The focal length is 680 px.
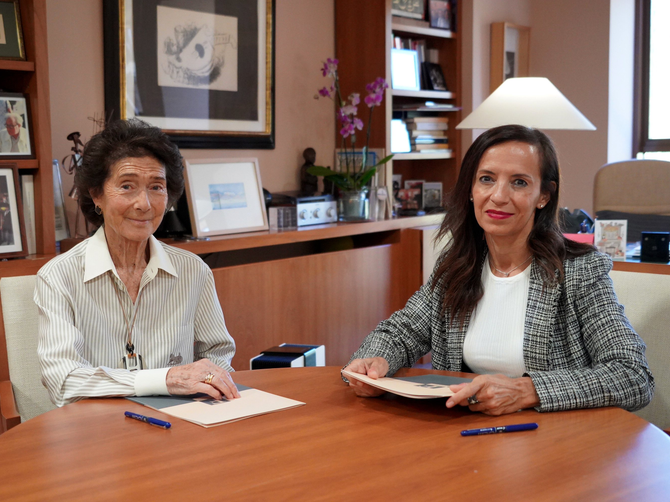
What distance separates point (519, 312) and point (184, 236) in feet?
5.59

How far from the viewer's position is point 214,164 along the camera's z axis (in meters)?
3.09

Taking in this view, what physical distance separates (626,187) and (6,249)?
3.27 m

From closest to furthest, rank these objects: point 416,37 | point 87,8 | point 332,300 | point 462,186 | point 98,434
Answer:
1. point 98,434
2. point 462,186
3. point 87,8
4. point 332,300
5. point 416,37

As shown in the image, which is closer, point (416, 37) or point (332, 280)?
point (332, 280)

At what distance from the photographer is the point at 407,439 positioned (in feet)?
3.88

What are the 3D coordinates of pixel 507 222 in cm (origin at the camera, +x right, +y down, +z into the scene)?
(41, -7, 162)

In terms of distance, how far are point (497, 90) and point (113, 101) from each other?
1.78 meters

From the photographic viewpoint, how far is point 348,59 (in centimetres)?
388

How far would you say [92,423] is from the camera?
4.18 feet

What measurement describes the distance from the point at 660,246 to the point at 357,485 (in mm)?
1947

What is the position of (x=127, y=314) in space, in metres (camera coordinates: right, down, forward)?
(-0.52, 0.16, 1.71)

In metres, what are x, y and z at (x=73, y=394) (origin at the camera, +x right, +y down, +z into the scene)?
(-0.56, 0.31, 1.46)

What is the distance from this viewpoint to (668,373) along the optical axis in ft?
5.73

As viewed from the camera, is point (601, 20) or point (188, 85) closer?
point (188, 85)

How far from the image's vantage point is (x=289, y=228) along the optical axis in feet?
10.9

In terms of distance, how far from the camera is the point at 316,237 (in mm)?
3233

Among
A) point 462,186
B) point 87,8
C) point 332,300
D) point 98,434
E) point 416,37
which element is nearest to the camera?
point 98,434

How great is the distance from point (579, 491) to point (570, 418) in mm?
323

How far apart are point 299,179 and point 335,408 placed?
252 centimetres

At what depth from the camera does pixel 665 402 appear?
5.73 feet

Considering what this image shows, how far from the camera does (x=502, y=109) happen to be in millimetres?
3235

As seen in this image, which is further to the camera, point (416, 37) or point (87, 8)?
point (416, 37)
